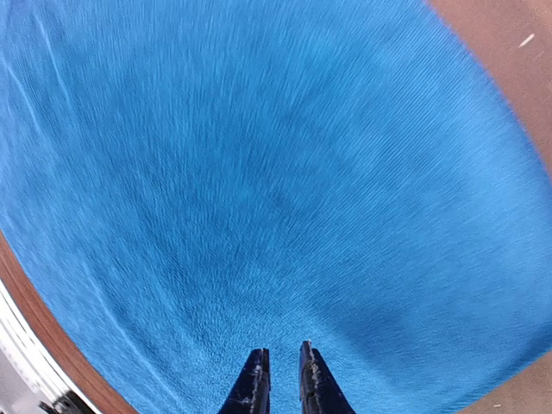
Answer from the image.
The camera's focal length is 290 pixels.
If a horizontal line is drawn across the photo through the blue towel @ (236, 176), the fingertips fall below it.
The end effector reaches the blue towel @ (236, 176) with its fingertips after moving 0.019 m left, 0.052 m up and 0.047 m forward.
